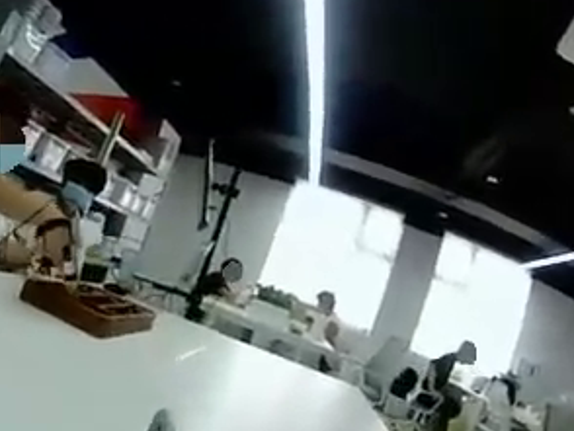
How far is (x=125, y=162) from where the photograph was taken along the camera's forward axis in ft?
13.498

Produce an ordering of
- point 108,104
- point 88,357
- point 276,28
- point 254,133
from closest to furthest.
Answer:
point 88,357
point 276,28
point 108,104
point 254,133

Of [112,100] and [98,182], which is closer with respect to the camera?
[98,182]

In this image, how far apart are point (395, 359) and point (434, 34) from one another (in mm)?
2774

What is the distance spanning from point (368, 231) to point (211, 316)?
3.550m

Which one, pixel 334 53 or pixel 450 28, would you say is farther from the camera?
pixel 334 53

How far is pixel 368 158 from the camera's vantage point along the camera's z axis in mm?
5185

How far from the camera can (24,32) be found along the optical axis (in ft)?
6.447

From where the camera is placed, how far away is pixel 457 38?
2579mm

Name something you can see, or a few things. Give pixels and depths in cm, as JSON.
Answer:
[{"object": "brown wooden tray", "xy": [88, 309], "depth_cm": 81.2}]

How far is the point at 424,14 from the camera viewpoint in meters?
2.477

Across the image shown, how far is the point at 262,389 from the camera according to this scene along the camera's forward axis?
92.4 centimetres

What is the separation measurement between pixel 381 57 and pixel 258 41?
0.987 metres

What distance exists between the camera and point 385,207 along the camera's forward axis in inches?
239.61

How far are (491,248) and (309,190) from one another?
9.960ft

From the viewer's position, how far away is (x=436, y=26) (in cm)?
255.2

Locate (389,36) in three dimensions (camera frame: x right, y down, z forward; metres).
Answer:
(0.832, -1.316, 2.827)

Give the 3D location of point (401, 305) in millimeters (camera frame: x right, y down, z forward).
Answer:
(1691, 1212, 5730)
